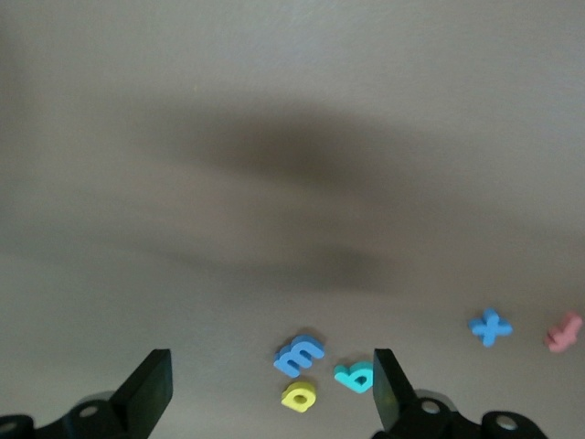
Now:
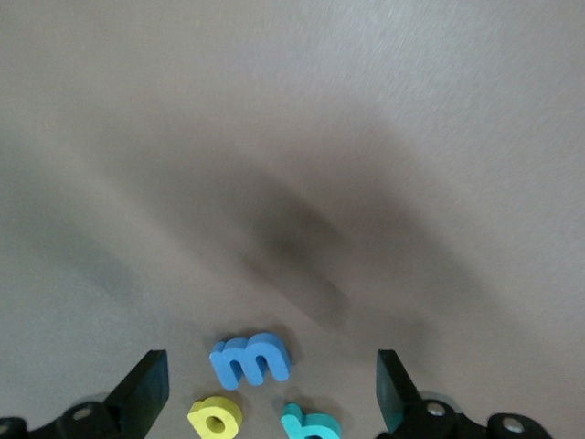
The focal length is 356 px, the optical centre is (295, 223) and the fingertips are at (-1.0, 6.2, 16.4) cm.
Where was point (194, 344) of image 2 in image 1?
[262, 362]
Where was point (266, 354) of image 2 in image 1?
[304, 348]
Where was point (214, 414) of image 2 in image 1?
[296, 394]
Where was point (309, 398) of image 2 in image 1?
[345, 357]
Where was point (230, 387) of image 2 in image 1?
[296, 375]
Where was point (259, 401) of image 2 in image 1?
[318, 373]
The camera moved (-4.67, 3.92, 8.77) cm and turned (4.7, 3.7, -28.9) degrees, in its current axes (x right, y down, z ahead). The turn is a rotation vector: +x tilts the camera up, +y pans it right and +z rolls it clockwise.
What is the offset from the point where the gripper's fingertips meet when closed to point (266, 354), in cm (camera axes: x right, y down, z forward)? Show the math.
In image 1: (304, 348)
Lens distortion: small
Corrected for the turn = (304, 348) rotated by (-4.7, -3.7, 28.9) degrees = (211, 364)
Disparity in x = 211 - 266 = -55 px
Pixels from centre = 211 - 295 = -84 px
Depth = (focal length * move right - pixels from centre * move ahead) / disparity = (356 * (-4.67) - (-84) * 8.77) / (-55) = (-1662.52 - (-736.68)) / (-55) = -925.84 / (-55) = 16.8 cm
Right of the camera = (x - centre x) * depth / focal length = (266 - 295) * 16.8 / 356 = -1.4 cm
Down from the camera = (y - centre y) * depth / focal length = (354 - 223) * 16.8 / 356 = 6.2 cm
From the fingertips = (right, down, depth) - fingertips = (-1.4, 6.2, 16.8) - (-1.0, 6.2, 16.4) = (-0.4, 0.0, 0.4) cm
Between the fingers? yes
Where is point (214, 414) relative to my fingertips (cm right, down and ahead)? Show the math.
In image 1: (296, 394)
Lens distortion: small
Corrected for the turn = (296, 394) rotated by (-4.7, -3.7, 28.9) degrees = (179, 404)
Disparity in x = 179 - 214 = -35 px
Pixels from centre = 179 - 295 = -116 px
Depth = (focal length * move right - pixels from centre * move ahead) / disparity = (356 * (-4.67) - (-116) * 8.77) / (-35) = (-1662.52 - (-1017.32)) / (-35) = -645.2 / (-35) = 18.4 cm
Right of the camera = (x - centre x) * depth / focal length = (214 - 295) * 18.4 / 356 = -4.2 cm
Down from the camera = (y - centre y) * depth / focal length = (414 - 223) * 18.4 / 356 = 9.9 cm
From the fingertips = (right, down, depth) - fingertips = (-4.2, 9.9, 18.4) - (-1.0, 6.2, 16.4) = (-3.2, 3.7, 2.0) cm
Between the fingers? no
